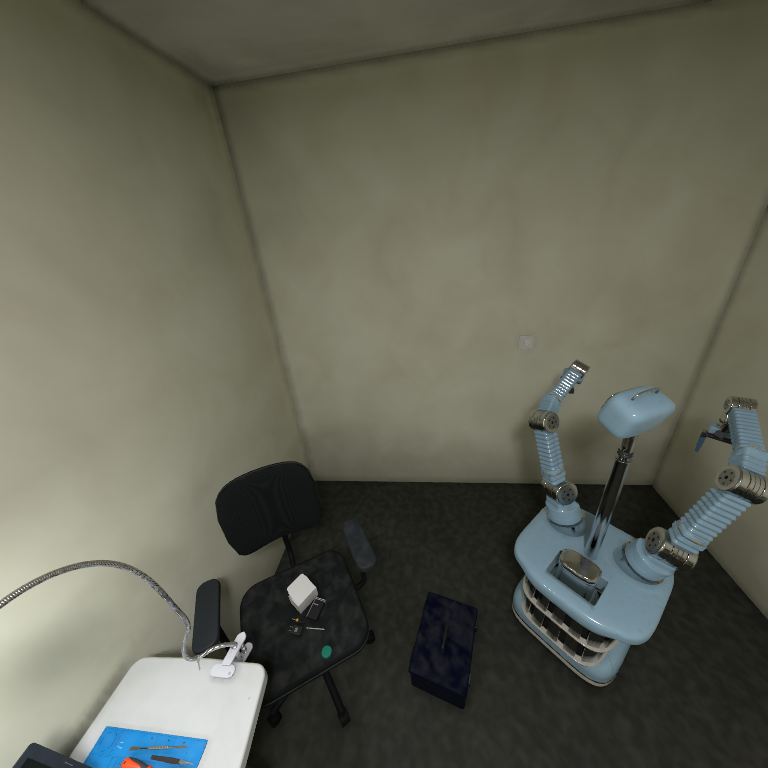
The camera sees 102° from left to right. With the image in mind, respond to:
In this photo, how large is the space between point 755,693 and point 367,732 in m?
1.613

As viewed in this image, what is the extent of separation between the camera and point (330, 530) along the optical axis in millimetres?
2158

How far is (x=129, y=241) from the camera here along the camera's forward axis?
102.7 cm

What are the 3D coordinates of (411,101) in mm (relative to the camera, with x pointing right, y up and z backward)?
(125, 1285, -1412)

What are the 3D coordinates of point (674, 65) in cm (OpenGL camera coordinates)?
(119.2, 130.7, -127.3)

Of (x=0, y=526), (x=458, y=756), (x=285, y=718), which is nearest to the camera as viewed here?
(x=0, y=526)

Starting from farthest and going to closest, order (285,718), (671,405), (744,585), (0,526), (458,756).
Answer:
1. (744,585)
2. (285,718)
3. (458,756)
4. (671,405)
5. (0,526)

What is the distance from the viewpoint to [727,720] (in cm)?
122.6

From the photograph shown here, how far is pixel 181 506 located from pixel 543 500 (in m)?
2.211

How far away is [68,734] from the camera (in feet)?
2.679

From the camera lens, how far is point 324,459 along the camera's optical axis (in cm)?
248.1

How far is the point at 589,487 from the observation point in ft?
7.514

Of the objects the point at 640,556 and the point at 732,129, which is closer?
the point at 640,556

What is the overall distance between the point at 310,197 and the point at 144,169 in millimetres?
744

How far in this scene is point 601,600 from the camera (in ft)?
3.876

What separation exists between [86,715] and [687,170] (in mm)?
2970

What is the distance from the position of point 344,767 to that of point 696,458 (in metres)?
2.384

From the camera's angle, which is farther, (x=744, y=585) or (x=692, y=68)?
(x=744, y=585)

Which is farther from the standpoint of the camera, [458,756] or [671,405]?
[458,756]

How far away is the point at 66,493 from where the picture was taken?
32.59 inches

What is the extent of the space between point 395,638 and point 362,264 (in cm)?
197.9

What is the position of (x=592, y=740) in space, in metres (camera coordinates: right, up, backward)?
(0.813, -1.390, -1.210)

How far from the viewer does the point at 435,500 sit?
2308 mm
